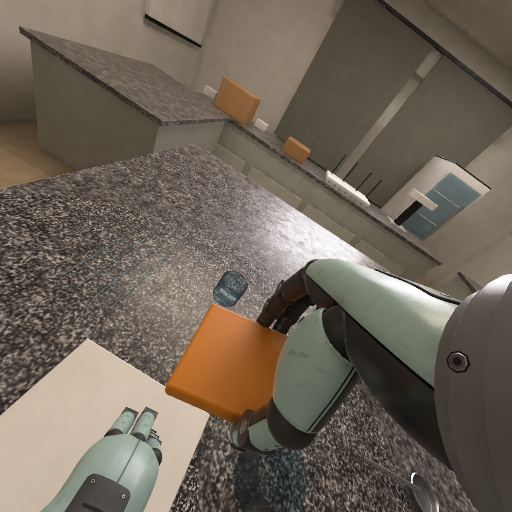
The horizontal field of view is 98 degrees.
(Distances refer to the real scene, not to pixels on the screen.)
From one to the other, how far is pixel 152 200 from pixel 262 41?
4.38m

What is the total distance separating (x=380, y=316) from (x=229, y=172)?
1697 millimetres

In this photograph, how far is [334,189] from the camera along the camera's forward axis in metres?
3.02

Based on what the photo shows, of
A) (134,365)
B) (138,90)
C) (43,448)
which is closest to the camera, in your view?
(43,448)

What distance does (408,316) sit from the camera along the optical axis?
60 millimetres

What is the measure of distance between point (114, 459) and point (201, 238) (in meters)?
0.83

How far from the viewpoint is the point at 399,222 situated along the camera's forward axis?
10.874 feet

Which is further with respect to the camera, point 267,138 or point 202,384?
point 267,138

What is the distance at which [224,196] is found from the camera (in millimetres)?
1333

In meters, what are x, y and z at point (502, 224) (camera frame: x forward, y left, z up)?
(4.256, -4.715, 0.603)

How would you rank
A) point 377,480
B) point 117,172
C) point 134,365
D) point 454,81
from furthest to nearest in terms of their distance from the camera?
point 454,81 > point 117,172 > point 377,480 > point 134,365

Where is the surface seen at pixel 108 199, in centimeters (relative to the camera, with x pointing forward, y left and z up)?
(85.5, 56.7, 21.7)

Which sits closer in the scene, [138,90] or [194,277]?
[194,277]

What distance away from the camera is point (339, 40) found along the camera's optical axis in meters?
3.34

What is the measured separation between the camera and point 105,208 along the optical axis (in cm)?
81.7

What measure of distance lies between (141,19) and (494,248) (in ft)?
22.52

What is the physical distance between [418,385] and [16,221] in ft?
3.03

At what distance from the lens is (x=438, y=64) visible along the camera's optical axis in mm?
3217

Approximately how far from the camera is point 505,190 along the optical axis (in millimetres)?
3972

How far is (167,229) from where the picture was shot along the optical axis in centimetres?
90.1

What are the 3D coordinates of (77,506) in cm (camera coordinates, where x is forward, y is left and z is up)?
(14.3, 11.4, -16.1)

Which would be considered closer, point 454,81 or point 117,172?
point 117,172

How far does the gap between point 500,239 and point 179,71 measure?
22.168 ft
